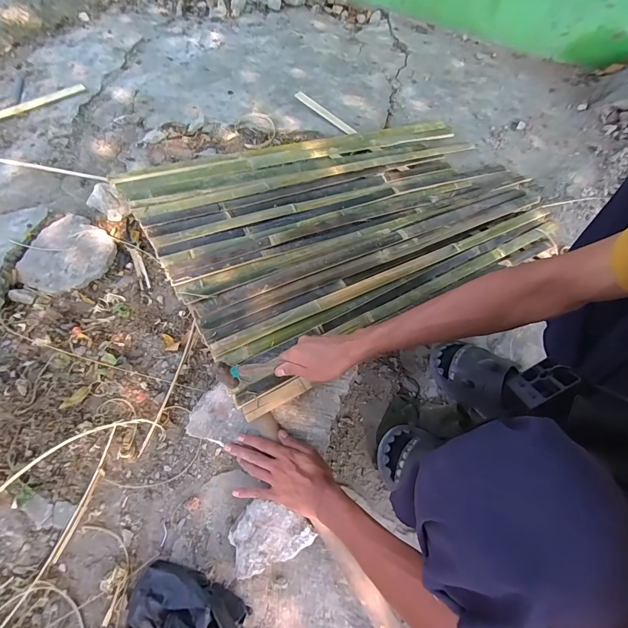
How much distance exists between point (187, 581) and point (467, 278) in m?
0.80

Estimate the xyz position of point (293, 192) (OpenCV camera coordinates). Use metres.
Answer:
(-0.052, -0.314, 0.887)

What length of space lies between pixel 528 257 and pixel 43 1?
2.12 meters

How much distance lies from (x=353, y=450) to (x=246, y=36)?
5.528ft

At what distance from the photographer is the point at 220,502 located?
613mm

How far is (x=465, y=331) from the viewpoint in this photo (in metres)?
0.46

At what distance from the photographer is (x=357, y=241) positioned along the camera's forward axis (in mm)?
820

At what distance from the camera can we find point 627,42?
127.7cm

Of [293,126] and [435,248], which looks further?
[293,126]

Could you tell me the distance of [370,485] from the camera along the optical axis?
651mm

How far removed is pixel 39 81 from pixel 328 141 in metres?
1.13

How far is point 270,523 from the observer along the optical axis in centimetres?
56.0

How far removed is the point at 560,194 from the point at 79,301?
1306mm

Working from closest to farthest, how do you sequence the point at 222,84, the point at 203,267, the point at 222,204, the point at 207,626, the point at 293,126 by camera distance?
the point at 207,626 < the point at 203,267 < the point at 222,204 < the point at 293,126 < the point at 222,84

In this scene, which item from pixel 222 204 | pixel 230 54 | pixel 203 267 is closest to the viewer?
pixel 203 267

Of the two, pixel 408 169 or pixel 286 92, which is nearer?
pixel 408 169

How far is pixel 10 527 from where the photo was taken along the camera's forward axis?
1.833 feet

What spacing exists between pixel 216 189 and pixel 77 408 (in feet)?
1.87

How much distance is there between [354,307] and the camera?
0.73m

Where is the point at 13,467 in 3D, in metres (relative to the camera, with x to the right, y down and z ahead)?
(-0.520, 0.265, 0.594)

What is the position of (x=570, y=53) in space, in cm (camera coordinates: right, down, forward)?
(97.7, -99.0, 130.7)

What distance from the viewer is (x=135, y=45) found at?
140.0 centimetres

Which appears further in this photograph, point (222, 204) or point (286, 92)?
point (286, 92)
